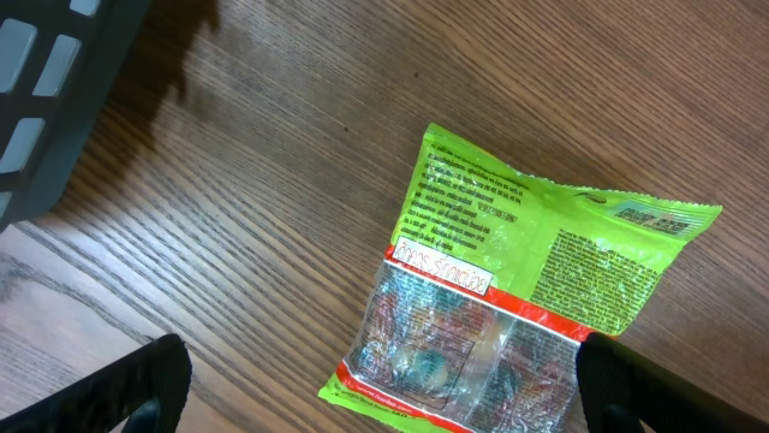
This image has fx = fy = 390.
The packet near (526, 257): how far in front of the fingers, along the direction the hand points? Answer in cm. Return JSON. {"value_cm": 8.9}
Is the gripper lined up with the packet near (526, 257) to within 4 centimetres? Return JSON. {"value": false}
